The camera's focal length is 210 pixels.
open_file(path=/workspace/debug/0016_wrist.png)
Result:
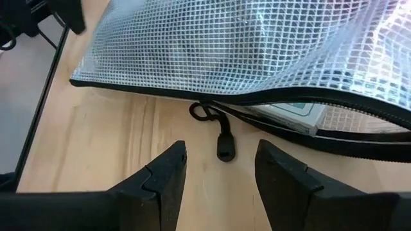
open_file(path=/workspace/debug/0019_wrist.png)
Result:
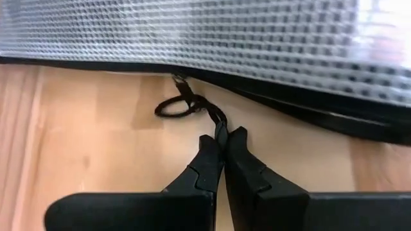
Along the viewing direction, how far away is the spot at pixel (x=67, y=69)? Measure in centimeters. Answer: About 13.8 cm.
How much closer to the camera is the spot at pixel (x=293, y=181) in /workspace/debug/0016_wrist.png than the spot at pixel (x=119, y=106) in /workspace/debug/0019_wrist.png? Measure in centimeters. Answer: 5.8 cm.
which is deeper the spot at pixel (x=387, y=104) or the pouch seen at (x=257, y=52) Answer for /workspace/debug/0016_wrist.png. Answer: The pouch seen at (x=257, y=52).
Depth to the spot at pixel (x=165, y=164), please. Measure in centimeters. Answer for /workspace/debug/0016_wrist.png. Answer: About 7.5 cm.
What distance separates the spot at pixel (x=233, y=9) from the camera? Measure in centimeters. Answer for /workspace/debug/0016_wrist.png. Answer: About 12.4 cm.
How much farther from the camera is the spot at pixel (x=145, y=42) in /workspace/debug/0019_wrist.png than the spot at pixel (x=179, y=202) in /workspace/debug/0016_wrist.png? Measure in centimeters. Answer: 3.4 cm.
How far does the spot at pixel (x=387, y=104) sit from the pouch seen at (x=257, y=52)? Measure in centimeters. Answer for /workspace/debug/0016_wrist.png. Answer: About 6.4 cm.
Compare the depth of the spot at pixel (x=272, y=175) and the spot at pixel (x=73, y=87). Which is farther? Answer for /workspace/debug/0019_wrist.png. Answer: The spot at pixel (x=73, y=87).
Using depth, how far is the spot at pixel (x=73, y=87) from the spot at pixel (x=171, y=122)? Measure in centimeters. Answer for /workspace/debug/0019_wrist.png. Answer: About 7.2 cm.
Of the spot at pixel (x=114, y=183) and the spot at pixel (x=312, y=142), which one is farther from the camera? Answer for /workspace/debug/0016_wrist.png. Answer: The spot at pixel (x=114, y=183).
